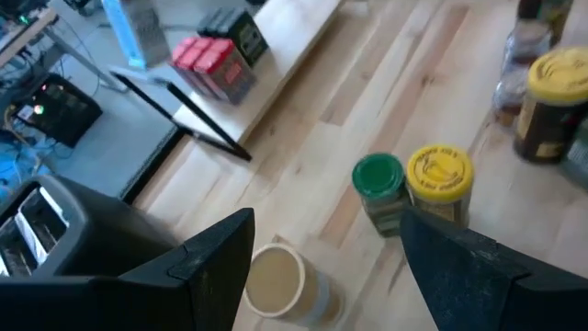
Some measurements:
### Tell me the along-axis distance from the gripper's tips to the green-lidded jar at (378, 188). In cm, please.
13.3 centimetres

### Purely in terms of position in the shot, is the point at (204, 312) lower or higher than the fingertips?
lower

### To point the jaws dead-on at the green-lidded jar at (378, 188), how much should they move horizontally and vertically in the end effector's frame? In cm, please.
right: 5.9 centimetres; down: 4.6 centimetres

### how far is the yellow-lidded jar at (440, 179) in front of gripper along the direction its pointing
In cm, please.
11.6 centimetres

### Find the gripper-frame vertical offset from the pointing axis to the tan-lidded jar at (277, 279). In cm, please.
down: 11.7 centimetres

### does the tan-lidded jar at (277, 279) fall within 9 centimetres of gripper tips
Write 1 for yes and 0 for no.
0

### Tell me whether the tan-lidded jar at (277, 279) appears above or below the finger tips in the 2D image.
below

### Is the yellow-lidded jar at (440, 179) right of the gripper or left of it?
right

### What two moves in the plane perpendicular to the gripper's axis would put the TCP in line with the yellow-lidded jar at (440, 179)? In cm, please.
right: 10.1 centimetres; down: 3.1 centimetres

